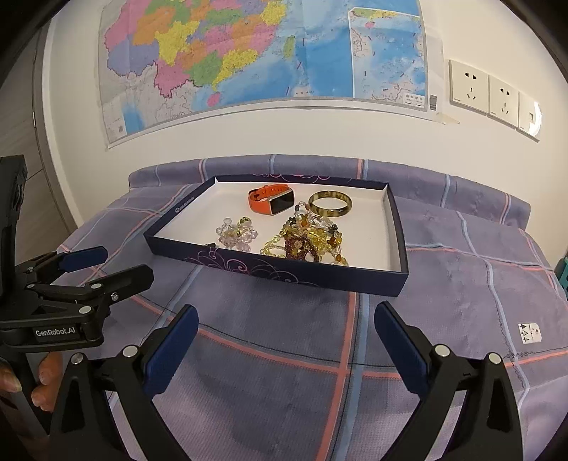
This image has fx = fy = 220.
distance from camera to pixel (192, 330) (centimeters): 10
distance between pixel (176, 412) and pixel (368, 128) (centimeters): 44
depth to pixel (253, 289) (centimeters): 20
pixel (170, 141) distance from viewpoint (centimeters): 45
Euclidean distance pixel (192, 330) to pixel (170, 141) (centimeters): 52
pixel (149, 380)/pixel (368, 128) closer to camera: pixel (149, 380)
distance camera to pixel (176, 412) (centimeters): 11
